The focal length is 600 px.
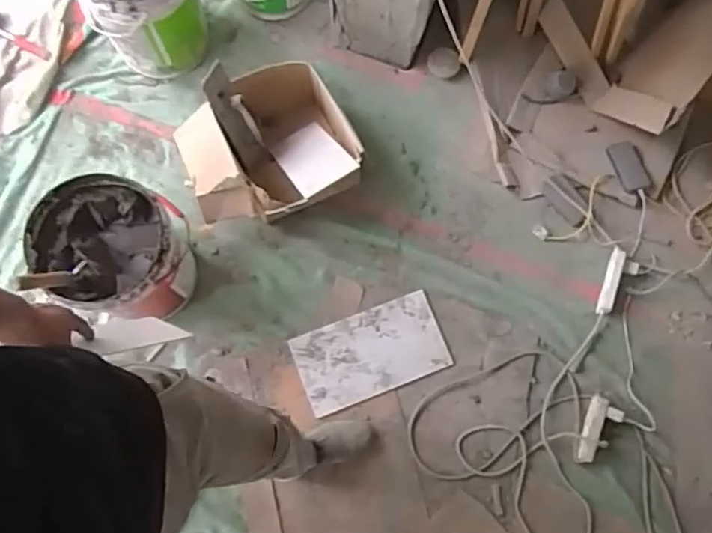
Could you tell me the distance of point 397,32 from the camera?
1.732 metres

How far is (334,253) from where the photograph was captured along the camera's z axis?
1735 millimetres

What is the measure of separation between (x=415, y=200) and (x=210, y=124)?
610 mm

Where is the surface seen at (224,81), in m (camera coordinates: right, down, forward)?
(-0.340, -0.478, 1.607)

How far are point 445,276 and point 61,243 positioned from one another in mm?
982

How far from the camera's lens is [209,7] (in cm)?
193.0

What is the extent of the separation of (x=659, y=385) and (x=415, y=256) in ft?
2.549

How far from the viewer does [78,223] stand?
1.459 metres

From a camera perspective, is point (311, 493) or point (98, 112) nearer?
point (311, 493)

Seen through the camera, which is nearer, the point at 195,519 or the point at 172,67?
the point at 195,519

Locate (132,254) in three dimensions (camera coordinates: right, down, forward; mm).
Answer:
(-534, -28, 1472)

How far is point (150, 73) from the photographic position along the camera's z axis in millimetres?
1852

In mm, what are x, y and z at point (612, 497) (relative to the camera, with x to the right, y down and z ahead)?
(685, 616, 1558)

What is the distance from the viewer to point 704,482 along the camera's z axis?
158.7cm

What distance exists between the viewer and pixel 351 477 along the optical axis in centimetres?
154.4

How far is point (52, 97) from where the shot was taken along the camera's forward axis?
6.157 ft

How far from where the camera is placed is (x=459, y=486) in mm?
1585

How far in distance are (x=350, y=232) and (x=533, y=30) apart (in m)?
0.875

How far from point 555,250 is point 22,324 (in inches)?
55.19

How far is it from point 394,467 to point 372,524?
15.8 centimetres
